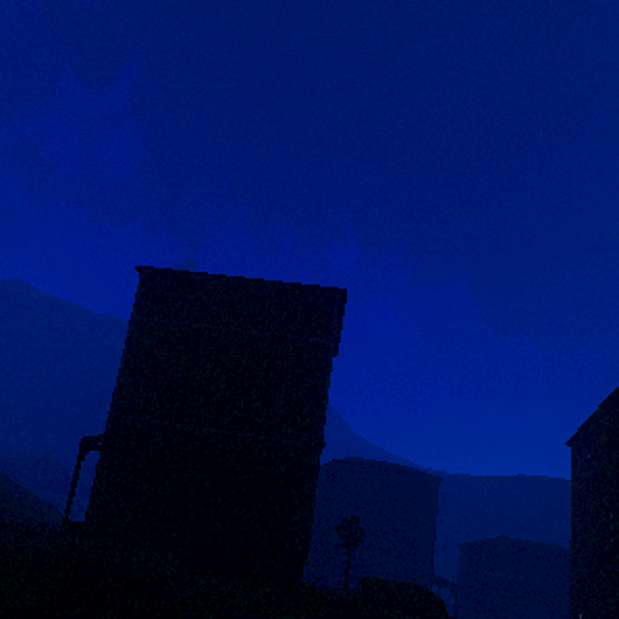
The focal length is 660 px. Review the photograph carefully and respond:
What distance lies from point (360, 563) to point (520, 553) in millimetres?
12639

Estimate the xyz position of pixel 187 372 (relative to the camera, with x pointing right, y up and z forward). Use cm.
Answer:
(-471, -242, 2505)

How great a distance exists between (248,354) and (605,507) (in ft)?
48.9

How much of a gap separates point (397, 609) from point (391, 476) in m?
29.5

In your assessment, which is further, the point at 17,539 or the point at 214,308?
the point at 214,308

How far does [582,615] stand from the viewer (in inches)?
1149

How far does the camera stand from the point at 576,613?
3171 centimetres

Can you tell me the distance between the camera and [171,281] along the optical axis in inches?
1039

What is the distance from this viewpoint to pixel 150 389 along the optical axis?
24.8 m

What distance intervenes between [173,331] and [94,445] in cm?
569

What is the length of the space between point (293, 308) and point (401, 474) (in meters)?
29.3

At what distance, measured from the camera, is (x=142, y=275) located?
86.9 ft

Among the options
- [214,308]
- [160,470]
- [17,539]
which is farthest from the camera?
[214,308]

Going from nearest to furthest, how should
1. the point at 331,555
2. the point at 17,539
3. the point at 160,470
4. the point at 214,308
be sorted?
the point at 17,539 < the point at 160,470 < the point at 214,308 < the point at 331,555

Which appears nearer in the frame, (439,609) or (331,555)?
(439,609)

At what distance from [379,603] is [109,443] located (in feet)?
34.7

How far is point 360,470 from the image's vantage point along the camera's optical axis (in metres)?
51.0

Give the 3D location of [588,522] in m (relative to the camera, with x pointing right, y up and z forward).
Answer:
(11.64, -9.02, 29.41)

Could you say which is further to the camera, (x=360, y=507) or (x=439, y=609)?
(x=360, y=507)

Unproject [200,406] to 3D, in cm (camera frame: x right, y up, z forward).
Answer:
(-415, -363, 2460)

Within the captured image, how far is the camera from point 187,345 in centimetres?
2546

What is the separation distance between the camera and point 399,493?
51.0 m

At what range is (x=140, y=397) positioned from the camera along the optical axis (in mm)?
24691
